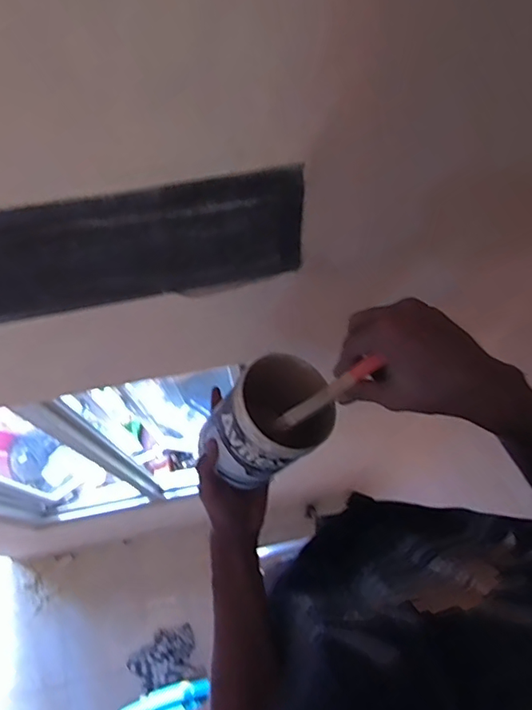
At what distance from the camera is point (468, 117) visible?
518mm

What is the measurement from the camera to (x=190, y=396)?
2.237 meters

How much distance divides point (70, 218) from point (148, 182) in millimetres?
88

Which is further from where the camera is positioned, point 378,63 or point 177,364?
point 177,364

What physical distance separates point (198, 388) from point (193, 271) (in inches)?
63.77

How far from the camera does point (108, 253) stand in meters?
0.560

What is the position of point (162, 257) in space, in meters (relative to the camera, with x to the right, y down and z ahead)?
(-0.115, -0.109, 0.583)

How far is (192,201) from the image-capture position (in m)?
0.514

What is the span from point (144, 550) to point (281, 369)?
2.467 m

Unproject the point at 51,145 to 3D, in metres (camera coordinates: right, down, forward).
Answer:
(-0.182, -0.178, 0.445)

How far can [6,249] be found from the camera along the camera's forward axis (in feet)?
1.747

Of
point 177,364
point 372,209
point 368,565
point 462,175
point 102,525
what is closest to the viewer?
point 368,565

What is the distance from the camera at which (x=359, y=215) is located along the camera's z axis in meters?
0.643

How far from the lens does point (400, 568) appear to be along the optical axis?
0.442 metres

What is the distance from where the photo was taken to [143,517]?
8.924ft

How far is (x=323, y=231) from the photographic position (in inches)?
26.27

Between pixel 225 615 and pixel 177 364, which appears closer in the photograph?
pixel 225 615

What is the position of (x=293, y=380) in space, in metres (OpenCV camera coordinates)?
(0.029, 0.027, 0.553)

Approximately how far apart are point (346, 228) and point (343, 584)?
16.14 inches

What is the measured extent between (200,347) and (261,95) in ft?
1.767

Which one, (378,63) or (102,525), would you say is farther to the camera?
(102,525)

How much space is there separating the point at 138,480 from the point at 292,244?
140.7 centimetres

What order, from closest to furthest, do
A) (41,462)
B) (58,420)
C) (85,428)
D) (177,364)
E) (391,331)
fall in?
(391,331) → (177,364) → (58,420) → (85,428) → (41,462)
